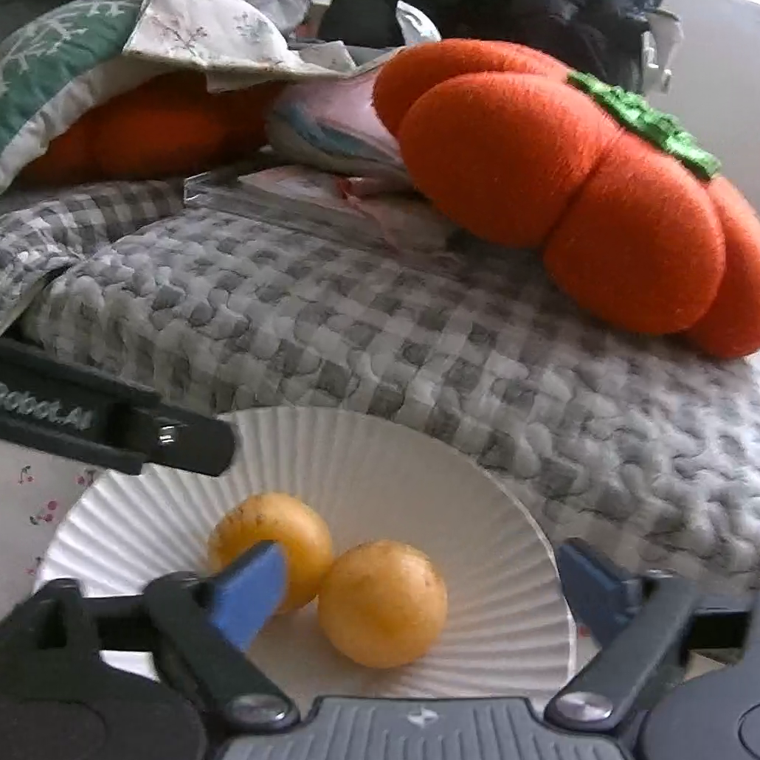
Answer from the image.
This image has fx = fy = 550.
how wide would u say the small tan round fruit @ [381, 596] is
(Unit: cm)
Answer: approximately 4.8 cm
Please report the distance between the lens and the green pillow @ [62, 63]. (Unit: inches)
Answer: approximately 12.8 in
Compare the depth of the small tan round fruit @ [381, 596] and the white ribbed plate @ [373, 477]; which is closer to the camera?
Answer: the small tan round fruit
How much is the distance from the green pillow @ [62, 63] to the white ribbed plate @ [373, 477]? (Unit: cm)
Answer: approximately 45.0 cm
